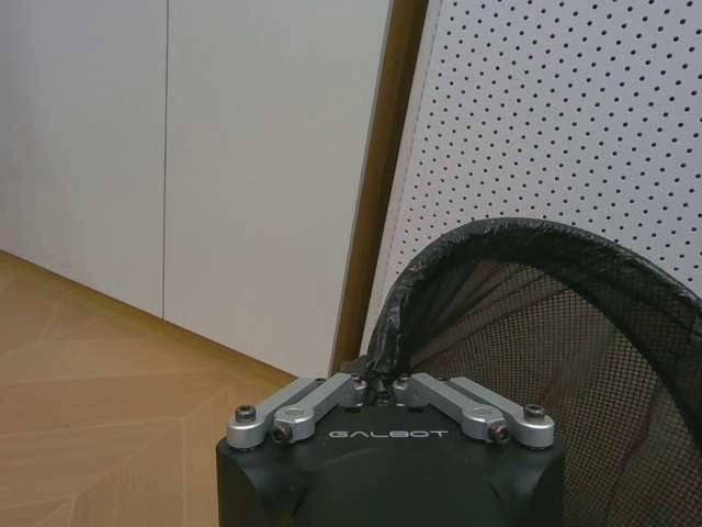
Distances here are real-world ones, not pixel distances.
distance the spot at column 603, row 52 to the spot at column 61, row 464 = 89 centimetres
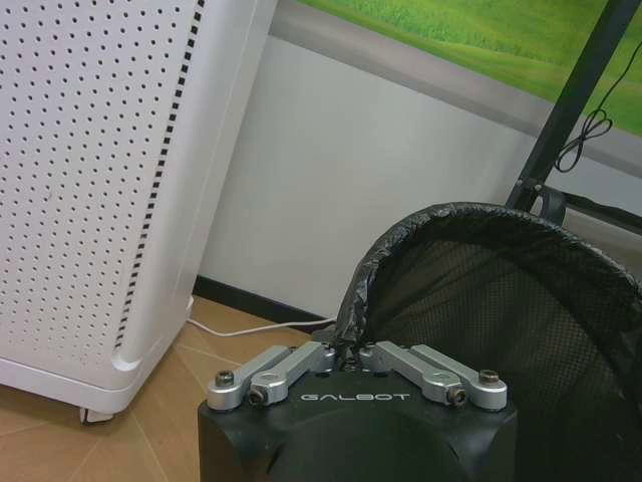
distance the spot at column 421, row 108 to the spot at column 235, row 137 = 48 centimetres
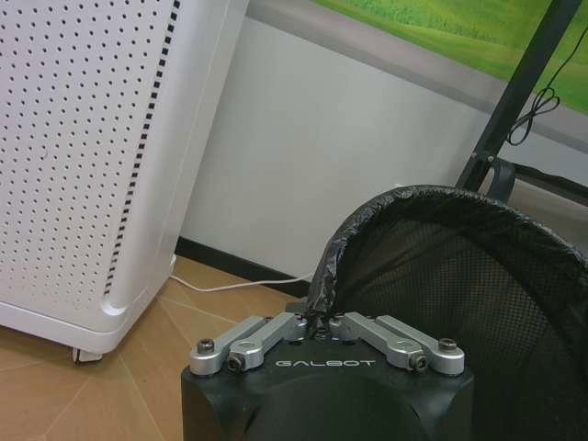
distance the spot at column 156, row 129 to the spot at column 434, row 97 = 75 centimetres
